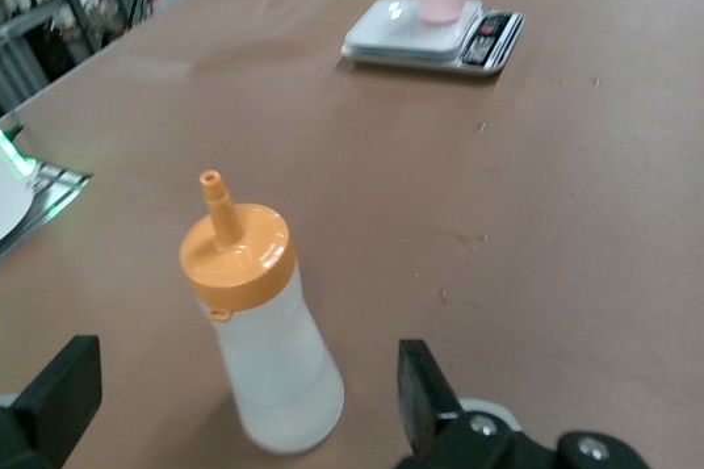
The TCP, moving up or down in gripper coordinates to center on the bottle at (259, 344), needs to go 4.1 cm down.
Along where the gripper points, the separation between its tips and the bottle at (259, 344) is 8.5 cm.
